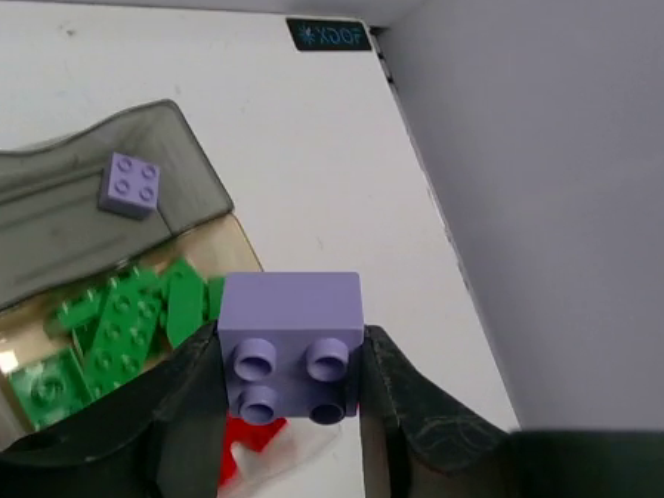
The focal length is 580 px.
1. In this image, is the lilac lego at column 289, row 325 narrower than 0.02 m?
No.
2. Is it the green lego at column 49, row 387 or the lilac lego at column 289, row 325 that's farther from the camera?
The more distant is the green lego.
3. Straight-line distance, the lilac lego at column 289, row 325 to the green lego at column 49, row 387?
Best guess: 0.204 m.
